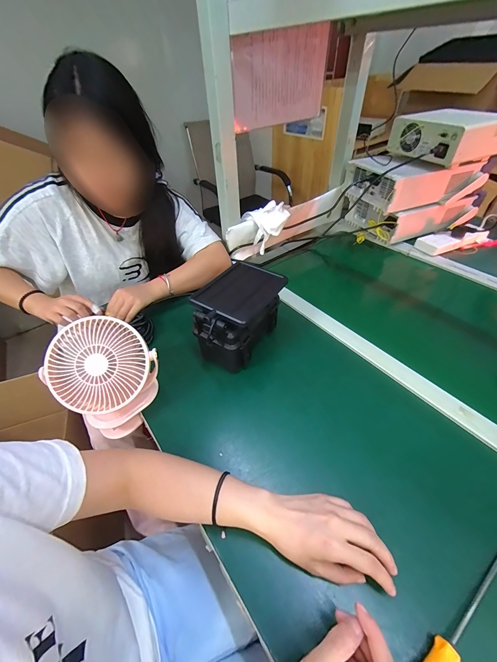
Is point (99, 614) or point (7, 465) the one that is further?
point (99, 614)

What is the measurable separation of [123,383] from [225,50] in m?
0.633

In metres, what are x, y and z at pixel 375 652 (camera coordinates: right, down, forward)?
(0.107, 0.271, 0.229)

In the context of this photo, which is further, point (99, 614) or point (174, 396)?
point (174, 396)

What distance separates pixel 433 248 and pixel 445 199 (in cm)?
15.4

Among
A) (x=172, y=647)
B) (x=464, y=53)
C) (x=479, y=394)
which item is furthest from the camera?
(x=464, y=53)

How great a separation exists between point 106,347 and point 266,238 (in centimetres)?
51.9

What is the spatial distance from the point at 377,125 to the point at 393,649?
92.05 inches

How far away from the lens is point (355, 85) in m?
0.727

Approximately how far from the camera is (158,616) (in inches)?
15.83

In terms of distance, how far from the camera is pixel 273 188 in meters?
2.166

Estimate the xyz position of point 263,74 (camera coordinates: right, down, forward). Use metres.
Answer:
(0.035, -0.601, 0.637)

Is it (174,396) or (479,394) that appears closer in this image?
(174,396)

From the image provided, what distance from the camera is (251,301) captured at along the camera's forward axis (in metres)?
0.472

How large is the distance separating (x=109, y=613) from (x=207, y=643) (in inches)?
6.75

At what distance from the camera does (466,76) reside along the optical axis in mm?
1485

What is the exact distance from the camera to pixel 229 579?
32.7 centimetres

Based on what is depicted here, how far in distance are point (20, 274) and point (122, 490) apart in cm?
61.5

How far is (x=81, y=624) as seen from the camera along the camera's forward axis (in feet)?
0.964

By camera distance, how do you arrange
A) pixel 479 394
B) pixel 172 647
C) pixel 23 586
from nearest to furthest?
pixel 23 586 < pixel 172 647 < pixel 479 394

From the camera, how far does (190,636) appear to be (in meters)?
0.397

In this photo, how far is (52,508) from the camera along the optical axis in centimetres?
27.0

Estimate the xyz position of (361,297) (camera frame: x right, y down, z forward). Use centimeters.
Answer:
(38.9, -11.5, 94.2)
